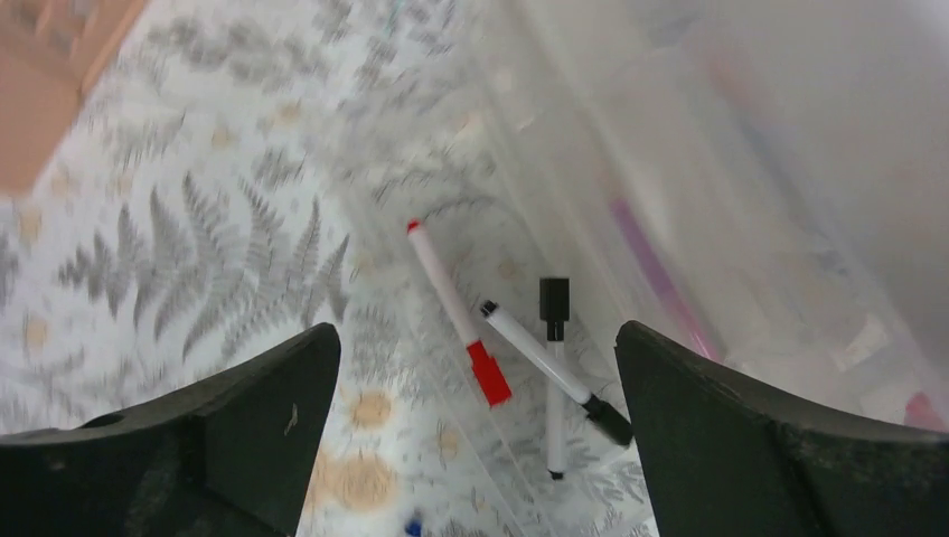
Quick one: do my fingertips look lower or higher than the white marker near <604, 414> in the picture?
higher
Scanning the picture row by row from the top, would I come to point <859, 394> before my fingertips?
no
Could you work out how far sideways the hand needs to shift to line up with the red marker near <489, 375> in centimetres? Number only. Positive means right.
0.6
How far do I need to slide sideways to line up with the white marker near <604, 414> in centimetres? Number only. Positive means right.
6.7
